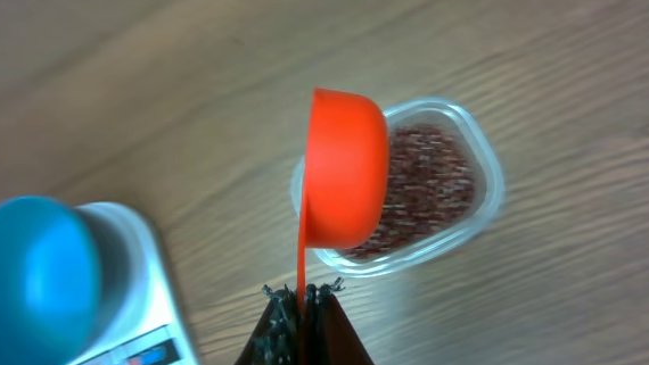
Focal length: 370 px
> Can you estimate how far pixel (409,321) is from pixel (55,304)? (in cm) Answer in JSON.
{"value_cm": 36.8}
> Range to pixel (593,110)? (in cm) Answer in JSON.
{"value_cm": 33.7}
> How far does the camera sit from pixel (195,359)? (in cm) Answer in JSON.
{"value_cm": 37.5}
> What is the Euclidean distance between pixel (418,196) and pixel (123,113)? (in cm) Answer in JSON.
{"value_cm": 36.8}
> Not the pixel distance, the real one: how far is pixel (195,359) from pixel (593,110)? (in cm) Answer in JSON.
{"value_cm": 45.1}
